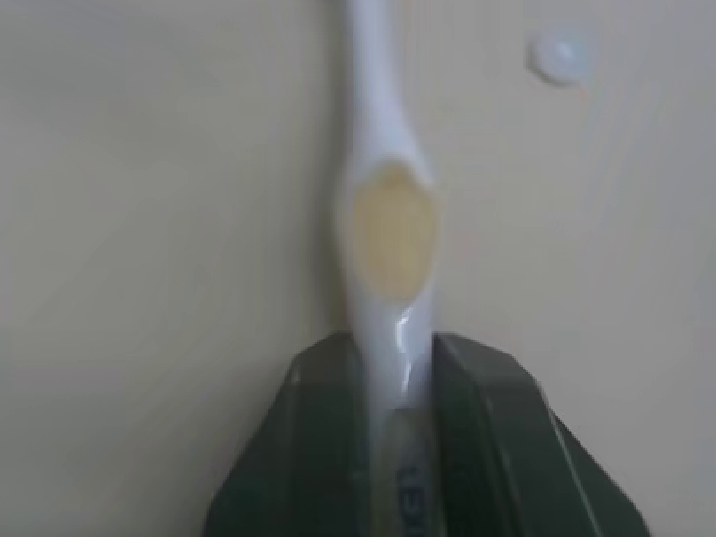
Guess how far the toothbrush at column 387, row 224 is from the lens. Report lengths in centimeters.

It's about 9.5 centimeters away.

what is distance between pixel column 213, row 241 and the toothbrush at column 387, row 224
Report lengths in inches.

Looks like 0.9 inches.

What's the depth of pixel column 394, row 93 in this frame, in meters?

About 0.102 meters from the camera.

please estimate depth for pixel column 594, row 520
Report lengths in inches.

It's about 2.4 inches away.

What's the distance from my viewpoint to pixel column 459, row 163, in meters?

I'd say 0.103 meters.

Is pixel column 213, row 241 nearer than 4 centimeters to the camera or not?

no

